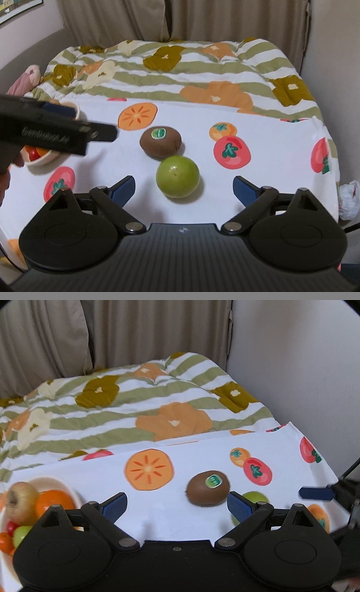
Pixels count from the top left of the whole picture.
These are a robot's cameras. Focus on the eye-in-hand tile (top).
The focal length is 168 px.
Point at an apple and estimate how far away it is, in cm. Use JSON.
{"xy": [178, 177], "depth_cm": 18.4}
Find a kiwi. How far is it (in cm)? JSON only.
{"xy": [160, 142], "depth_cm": 23.5}
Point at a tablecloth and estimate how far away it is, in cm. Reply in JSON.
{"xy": [126, 155], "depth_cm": 26.8}
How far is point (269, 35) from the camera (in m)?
0.96
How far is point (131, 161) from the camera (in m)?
0.26
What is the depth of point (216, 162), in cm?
24.4
